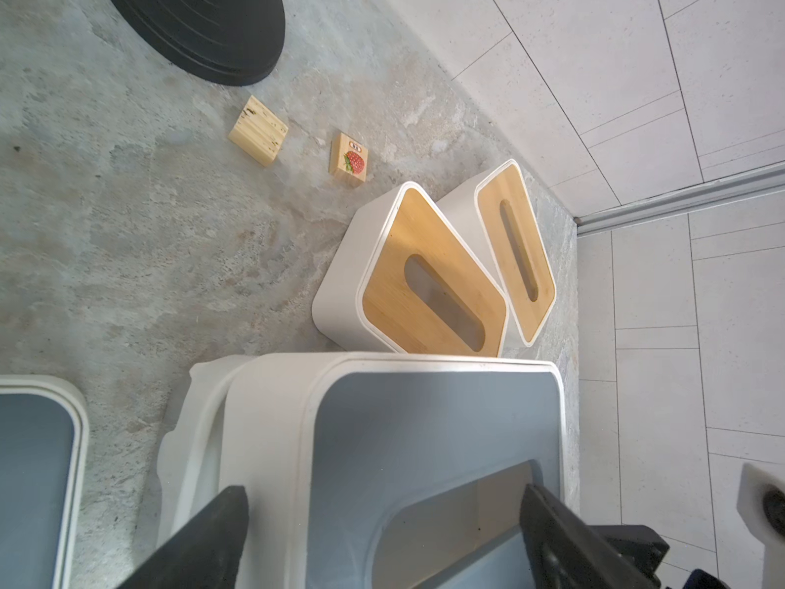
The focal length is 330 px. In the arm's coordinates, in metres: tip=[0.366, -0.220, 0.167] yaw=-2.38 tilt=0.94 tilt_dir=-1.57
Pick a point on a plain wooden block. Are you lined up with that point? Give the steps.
Plain wooden block: at (258, 132)
Where the gripper would land if lowered vertically: (217, 426)
Error right in the image ≈ 0.008 m
Error up in the image ≈ 0.179 m
Image right, in the arm's axes = (cos(yaw), sin(yaw)) = (cos(-2.38), sin(-2.38)) = (-0.724, -0.690)
Image up, in the arm's axes = (-sin(yaw), cos(yaw)) = (0.690, -0.724)
Move = error right · image right + error up · image up = 0.008 · (-0.724, -0.690) + 0.179 · (0.690, -0.724) = (0.118, -0.135) m
New position = tip + move = (0.366, -0.220) + (0.118, -0.135) = (0.484, -0.355) m
Distance to move = √(0.118² + (-0.135)²) = 0.179 m
Lined up (within 0.02 m)? 0.179 ≥ 0.02, so no
